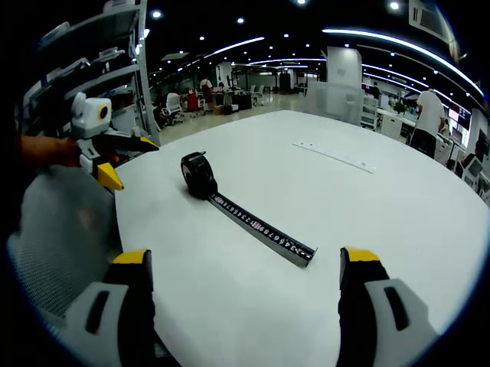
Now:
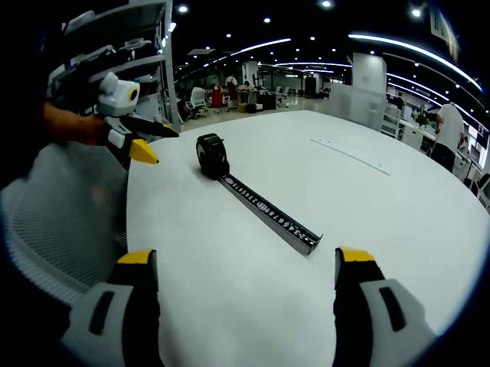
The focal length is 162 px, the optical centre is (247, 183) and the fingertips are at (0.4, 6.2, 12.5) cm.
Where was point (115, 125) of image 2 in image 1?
[85, 148]
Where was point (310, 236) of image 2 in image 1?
[306, 250]
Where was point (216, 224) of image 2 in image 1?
[213, 247]
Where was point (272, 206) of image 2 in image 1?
[266, 224]
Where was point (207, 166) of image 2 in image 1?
[194, 186]
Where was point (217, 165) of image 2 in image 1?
[205, 185]
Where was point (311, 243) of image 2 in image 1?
[308, 257]
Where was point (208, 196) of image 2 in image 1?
[199, 218]
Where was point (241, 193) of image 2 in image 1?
[233, 213]
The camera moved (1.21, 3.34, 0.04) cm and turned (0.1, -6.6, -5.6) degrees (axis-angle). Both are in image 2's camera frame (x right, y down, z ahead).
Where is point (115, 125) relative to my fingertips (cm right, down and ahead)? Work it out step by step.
Same point in image 1: (85, 148)
Lens distortion: too large to triangulate
Depth ≈ 17.8 cm
Right of the camera ≈ -20.6 cm
Down from the camera ≈ -9.2 cm
From the fingertips = (right, down, depth) - fingertips = (-20.6, -9.2, 17.8) - (0.4, 6.2, 12.5) = (-21.0, -15.4, 5.3) cm
Would the fingertips close on that exact spot? no
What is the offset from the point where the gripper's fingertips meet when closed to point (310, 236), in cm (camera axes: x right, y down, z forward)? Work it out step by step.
Same point in image 1: (306, 250)
Lens distortion: too large to triangulate
Depth ≈ 19.0 cm
Right of the camera ≈ 8.2 cm
Down from the camera ≈ 6.8 cm
From the fingertips = (right, down, depth) - fingertips = (8.2, 6.8, 19.0) - (0.4, 6.2, 12.5) = (7.8, 0.6, 6.5) cm
Would the fingertips close on that exact spot? no
